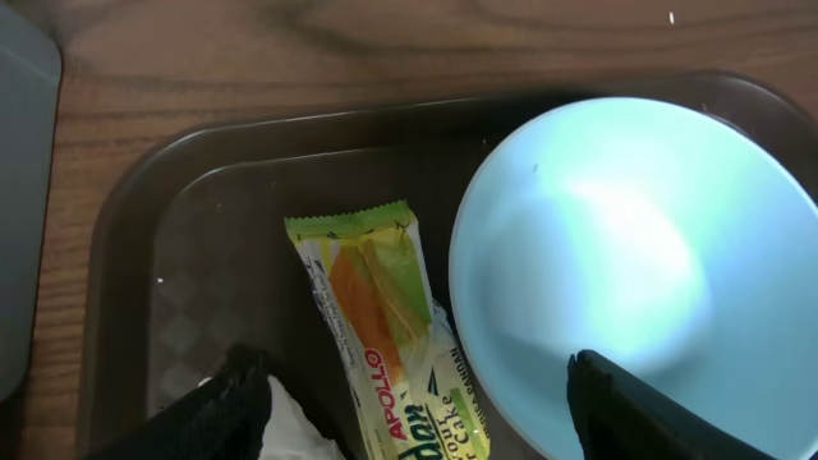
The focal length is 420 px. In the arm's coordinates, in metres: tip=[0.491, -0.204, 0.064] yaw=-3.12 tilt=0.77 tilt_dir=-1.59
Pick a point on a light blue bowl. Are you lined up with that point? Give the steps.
Light blue bowl: at (634, 253)
Spot straight below the gripper: (403, 374)
Gap right in the image ≈ 0.095 m
Gap up in the image ≈ 0.047 m
Image right, in the arm's axes = (cos(yaw), sin(yaw)) = (cos(-3.12), sin(-3.12)) = (-1.000, -0.022)
Image up, in the arm's axes = (-sin(yaw), cos(yaw)) = (0.022, -1.000)
Move = gap right × image right + gap up × image up = 0.095 × (-1.000, -0.022) + 0.047 × (0.022, -1.000) = (-0.094, -0.049) m
Target = tip + move = (0.491, -0.204) + (-0.094, -0.049) = (0.397, -0.253) m
Distance to move = √((-0.094)² + (-0.049)²) = 0.106 m
Lined up (within 0.02 m)? 0.106 ≥ 0.02, so no
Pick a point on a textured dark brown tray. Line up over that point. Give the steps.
Textured dark brown tray: at (200, 285)
Spot straight below the gripper: (403, 374)
Gap right in the image ≈ -0.080 m
Gap up in the image ≈ 0.033 m
Image right, in the arm's axes = (cos(yaw), sin(yaw)) = (cos(-3.12), sin(-3.12)) = (-1.000, -0.022)
Image up, in the arm's axes = (-sin(yaw), cos(yaw)) = (0.022, -1.000)
Move = gap right × image right + gap up × image up = -0.080 × (-1.000, -0.022) + 0.033 × (0.022, -1.000) = (0.081, -0.031) m
Target = tip + move = (0.491, -0.204) + (0.081, -0.031) = (0.572, -0.235) m
Distance to move = √(0.081² + (-0.031)²) = 0.087 m
Lined up before the move (within 0.02 m)? 0.087 ≥ 0.02, so no
